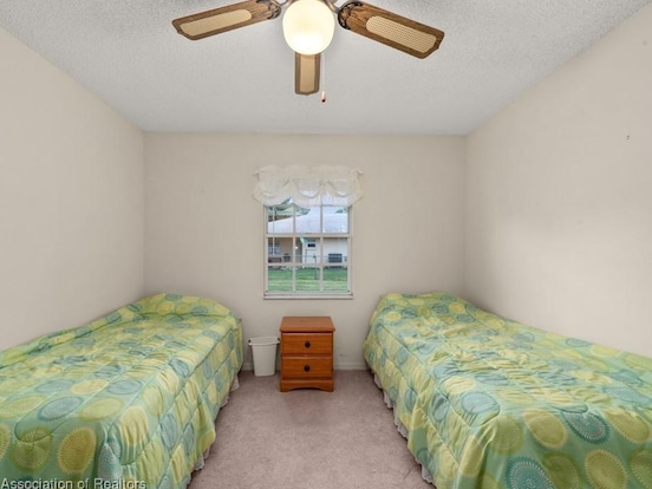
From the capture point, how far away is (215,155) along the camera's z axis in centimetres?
356

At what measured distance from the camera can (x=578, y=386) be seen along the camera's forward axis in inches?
65.4

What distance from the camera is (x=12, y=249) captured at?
1892mm

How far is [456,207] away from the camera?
3796mm

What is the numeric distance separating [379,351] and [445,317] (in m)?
0.67

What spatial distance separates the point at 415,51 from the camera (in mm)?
1560

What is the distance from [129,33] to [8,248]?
53.0 inches

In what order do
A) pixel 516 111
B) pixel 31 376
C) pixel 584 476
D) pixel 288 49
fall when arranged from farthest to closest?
1. pixel 516 111
2. pixel 288 49
3. pixel 31 376
4. pixel 584 476

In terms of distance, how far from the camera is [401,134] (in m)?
3.67

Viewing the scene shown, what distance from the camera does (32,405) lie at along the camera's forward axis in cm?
133

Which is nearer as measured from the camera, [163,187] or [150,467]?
[150,467]

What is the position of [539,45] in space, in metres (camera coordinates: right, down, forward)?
(1.21, -1.13, 2.09)

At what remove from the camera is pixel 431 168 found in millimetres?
3754

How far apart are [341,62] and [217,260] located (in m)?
2.23

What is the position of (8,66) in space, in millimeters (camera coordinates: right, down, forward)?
(-1726, -967, 1852)

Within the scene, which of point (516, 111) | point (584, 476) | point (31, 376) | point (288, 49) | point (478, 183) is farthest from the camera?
point (478, 183)

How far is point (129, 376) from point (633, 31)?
304 centimetres

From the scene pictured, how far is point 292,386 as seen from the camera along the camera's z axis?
10.2 ft

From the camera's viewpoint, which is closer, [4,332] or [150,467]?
[150,467]

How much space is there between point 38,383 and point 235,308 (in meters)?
2.07

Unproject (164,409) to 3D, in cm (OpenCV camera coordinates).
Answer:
(-77, 78, 164)

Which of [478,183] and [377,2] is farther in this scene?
[478,183]

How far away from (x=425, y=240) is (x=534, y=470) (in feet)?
8.60
